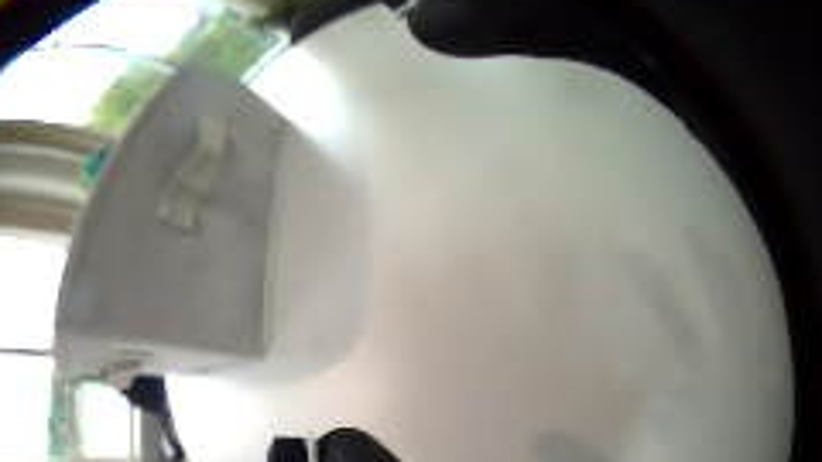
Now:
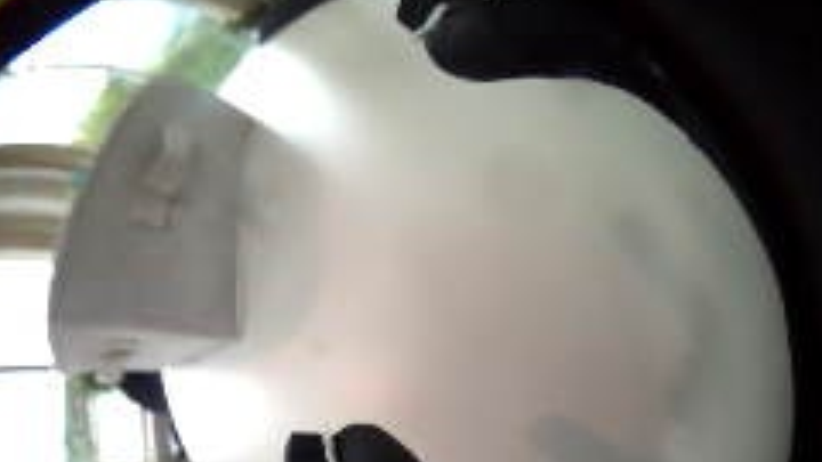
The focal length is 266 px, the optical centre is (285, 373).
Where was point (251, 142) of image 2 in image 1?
[283, 141]
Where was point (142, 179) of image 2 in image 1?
[171, 172]
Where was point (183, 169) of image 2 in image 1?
[216, 166]
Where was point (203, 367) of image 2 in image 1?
[210, 375]
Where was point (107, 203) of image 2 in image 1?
[131, 195]
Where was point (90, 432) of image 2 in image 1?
[76, 421]
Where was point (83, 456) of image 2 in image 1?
[68, 444]
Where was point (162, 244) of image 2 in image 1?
[189, 247]
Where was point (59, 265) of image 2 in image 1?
[73, 260]
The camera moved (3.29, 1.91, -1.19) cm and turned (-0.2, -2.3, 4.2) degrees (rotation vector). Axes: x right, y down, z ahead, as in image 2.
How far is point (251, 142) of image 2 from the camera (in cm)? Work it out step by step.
In image 1: (283, 141)
Lens distortion: too large to triangulate
Depth ≈ 26.4 cm
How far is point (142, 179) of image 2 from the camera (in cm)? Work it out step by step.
In image 1: (171, 172)
Lens distortion: too large to triangulate
Depth ≈ 19.3 cm
